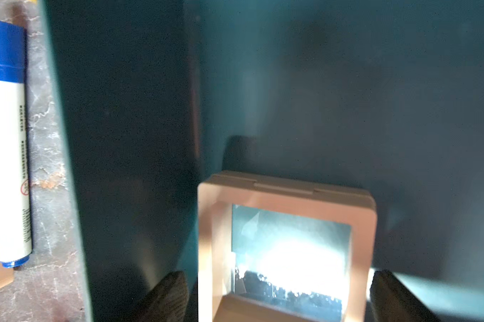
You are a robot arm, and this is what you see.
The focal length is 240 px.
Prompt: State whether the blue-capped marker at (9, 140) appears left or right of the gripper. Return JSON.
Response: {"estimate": "left"}

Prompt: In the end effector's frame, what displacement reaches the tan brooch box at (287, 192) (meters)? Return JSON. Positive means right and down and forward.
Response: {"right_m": 0.004, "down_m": -0.033, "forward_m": 0.013}

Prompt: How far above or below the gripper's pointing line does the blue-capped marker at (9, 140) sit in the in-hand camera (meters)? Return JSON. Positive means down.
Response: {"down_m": -0.027}

